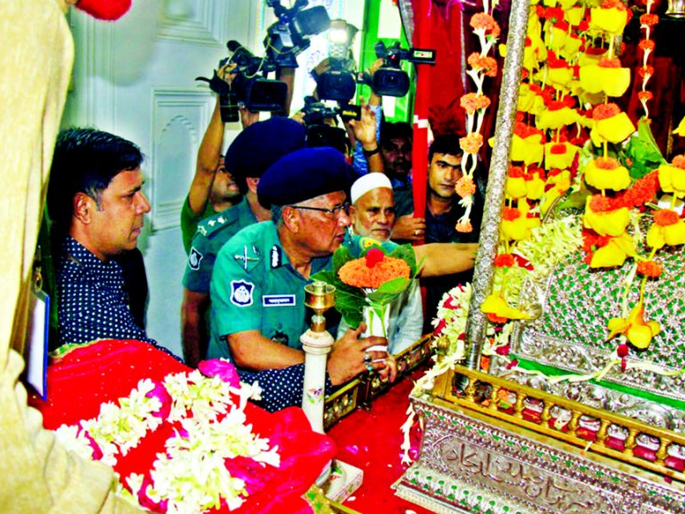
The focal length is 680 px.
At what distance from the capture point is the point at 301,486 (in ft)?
5.46

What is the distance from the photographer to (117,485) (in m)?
1.52

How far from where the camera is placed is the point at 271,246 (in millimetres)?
3107

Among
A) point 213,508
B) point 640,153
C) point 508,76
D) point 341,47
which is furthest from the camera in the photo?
point 341,47

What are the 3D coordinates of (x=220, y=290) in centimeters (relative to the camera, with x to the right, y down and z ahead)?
(-52, 14, 295)

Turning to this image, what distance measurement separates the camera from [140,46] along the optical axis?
244 centimetres

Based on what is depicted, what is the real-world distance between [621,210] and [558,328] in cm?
54

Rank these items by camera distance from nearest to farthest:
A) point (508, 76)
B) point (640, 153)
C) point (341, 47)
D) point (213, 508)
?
point (213, 508) → point (508, 76) → point (640, 153) → point (341, 47)

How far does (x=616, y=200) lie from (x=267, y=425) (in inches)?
55.7

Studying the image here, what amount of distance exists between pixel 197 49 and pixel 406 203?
147 cm

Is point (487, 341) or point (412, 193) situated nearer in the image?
point (487, 341)

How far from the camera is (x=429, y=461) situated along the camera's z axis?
7.99 ft

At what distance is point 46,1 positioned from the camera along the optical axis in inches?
35.9

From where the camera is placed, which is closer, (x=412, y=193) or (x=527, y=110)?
(x=527, y=110)

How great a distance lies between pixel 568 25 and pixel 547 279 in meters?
1.06

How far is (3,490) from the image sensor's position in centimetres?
90

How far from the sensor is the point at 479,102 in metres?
2.27

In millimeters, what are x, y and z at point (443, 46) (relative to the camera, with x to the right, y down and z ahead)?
(532, -1104, 3569)

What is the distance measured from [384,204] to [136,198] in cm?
146

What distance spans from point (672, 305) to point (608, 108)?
0.77 meters

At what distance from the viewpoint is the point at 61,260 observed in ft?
7.62

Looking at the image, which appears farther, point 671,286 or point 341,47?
point 341,47

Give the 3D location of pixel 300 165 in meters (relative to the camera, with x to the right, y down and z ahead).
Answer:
(-0.18, -0.40, 2.99)
